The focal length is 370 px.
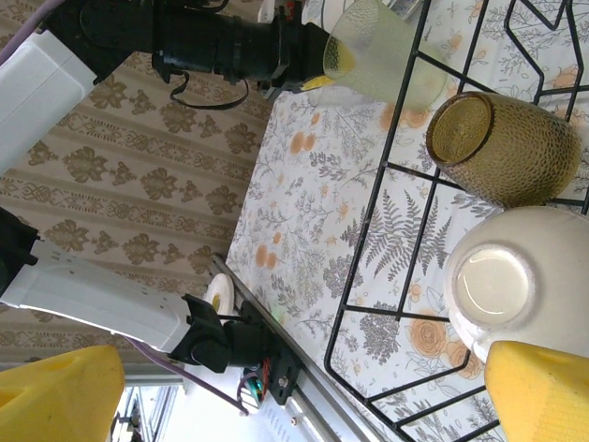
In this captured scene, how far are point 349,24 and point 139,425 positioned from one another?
119.7 cm

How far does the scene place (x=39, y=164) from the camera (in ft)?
2.11

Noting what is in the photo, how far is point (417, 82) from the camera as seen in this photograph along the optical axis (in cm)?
35.3

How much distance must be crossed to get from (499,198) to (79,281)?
404mm

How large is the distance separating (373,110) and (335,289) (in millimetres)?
234

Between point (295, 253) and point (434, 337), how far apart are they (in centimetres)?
26.3

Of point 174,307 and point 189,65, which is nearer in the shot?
point 189,65

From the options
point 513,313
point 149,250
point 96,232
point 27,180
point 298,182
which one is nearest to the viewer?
point 513,313

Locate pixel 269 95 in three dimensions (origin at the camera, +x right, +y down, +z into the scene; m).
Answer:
(-0.029, -0.142, 0.417)

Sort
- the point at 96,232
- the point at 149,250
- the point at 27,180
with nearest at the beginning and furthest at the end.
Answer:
1. the point at 27,180
2. the point at 96,232
3. the point at 149,250

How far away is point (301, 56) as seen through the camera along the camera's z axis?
1.235 feet

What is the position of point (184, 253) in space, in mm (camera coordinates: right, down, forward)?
(-240, 71, 806)

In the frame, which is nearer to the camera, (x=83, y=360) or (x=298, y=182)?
(x=83, y=360)

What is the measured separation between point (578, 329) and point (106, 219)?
0.74m

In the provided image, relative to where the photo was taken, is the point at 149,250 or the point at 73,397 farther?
the point at 149,250

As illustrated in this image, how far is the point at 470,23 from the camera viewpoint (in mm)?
366

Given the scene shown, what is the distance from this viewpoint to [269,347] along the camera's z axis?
0.54 m

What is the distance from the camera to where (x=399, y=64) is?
326 millimetres

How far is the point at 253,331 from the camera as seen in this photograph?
1.765 feet

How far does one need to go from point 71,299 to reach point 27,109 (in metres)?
0.20

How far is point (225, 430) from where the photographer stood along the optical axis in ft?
2.04

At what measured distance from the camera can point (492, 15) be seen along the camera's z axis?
1.138ft

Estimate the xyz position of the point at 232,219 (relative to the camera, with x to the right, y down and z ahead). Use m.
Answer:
(-0.141, -0.003, 0.840)
